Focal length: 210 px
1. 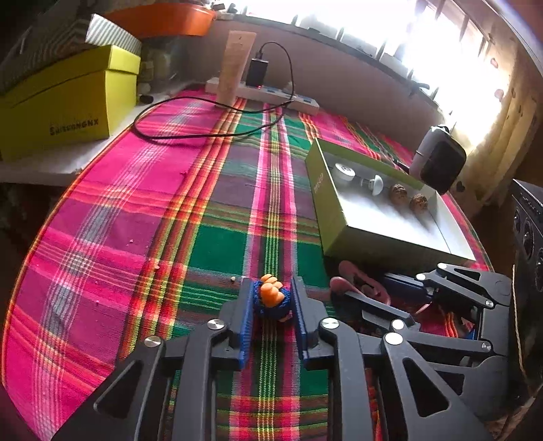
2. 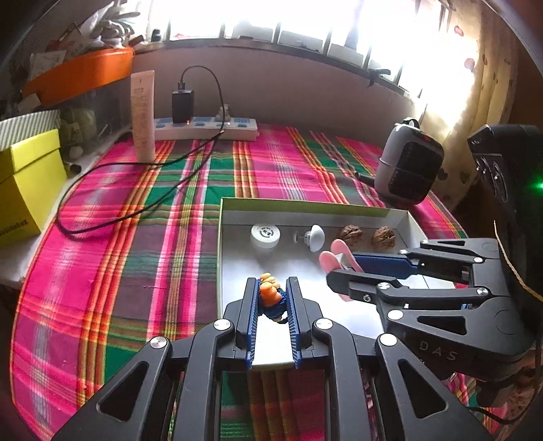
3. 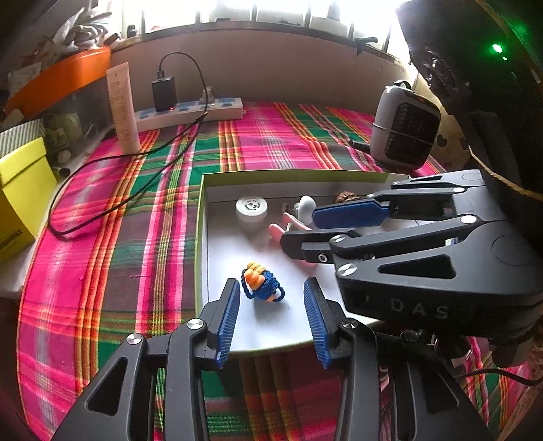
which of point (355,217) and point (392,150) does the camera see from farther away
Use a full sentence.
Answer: Comparing point (355,217) with point (392,150), the object at greater depth is point (392,150).
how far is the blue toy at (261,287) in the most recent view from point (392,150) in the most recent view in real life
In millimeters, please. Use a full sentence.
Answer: From point (392,150) in the most recent view to the blue toy at (261,287) in the most recent view it is 283mm.
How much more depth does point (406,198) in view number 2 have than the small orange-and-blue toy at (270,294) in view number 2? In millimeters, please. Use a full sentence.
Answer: The depth gap between the small orange-and-blue toy at (270,294) in view number 2 and the farther point (406,198) in view number 2 is 195mm.
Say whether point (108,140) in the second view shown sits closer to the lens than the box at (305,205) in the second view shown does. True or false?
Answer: false
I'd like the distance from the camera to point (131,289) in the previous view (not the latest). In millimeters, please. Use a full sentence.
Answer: The camera is separated from point (131,289) in the previous view (not the latest) by 145mm.
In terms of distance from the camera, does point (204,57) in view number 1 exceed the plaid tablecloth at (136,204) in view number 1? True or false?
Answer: true
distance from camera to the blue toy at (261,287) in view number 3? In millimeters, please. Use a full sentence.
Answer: The camera sees the blue toy at (261,287) in view number 3 at a depth of 131mm.
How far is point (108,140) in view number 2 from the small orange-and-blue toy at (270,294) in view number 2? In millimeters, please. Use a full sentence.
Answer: Point (108,140) in view number 2 and the small orange-and-blue toy at (270,294) in view number 2 are 484mm apart.
